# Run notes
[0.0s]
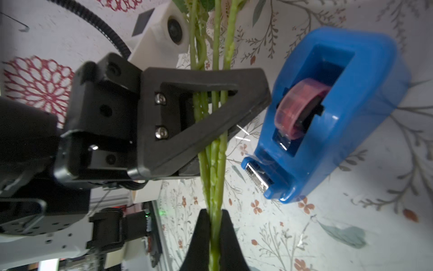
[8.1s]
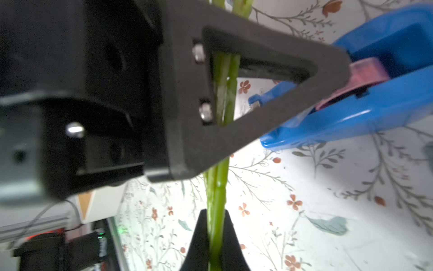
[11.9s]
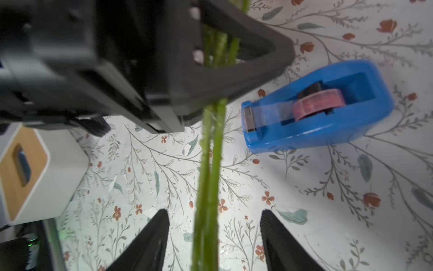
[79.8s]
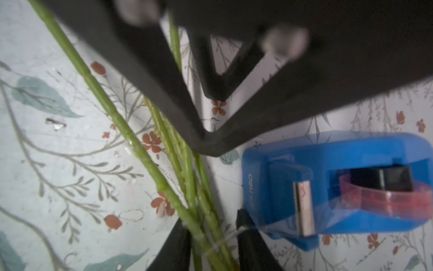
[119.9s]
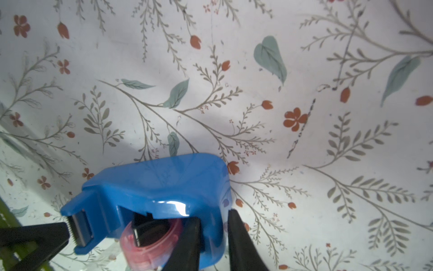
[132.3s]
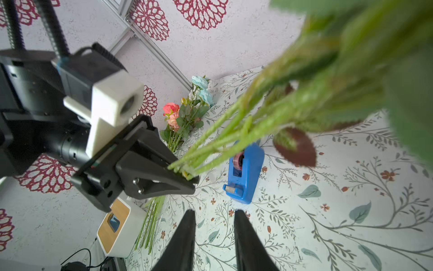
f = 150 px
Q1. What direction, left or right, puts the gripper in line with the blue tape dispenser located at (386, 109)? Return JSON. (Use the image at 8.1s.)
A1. {"result": "right"}

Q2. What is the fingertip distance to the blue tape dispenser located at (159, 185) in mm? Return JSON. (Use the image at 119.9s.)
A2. {"result_mm": 42}

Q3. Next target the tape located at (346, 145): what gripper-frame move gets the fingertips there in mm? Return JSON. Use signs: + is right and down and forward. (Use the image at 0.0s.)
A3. {"right_mm": 84, "down_mm": -38, "forward_mm": 22}

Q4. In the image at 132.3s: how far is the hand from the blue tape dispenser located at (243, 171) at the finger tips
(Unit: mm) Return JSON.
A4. {"result_mm": 214}

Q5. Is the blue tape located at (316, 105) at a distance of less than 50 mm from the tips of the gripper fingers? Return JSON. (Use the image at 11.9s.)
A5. {"result": false}

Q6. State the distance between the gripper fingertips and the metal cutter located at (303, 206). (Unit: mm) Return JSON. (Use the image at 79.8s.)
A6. {"result_mm": 51}

